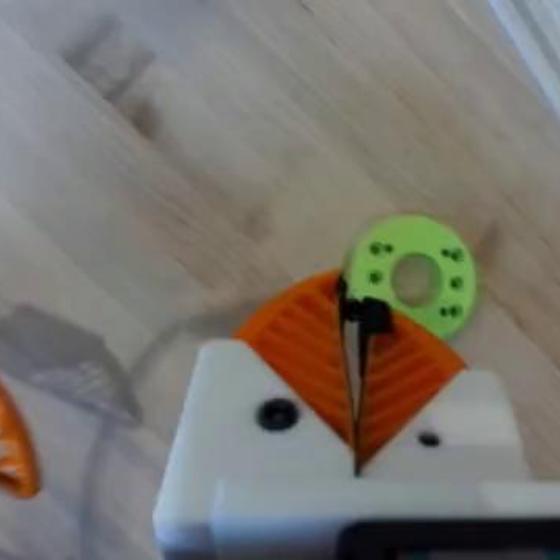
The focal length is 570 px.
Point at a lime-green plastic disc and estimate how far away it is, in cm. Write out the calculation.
Location: (406, 235)
Edges: (359, 242), (475, 297)
Apparent span = √((475 - 359)² + (297 - 242)²) = 128 px
Actual span ≈ 8.9 cm
Depth = focal length · actual span / apparent span = 570 · 8.9 / 128 = 39.6 cm
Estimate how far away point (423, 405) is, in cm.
15.4
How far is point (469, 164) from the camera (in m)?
0.417
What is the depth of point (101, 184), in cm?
37.0
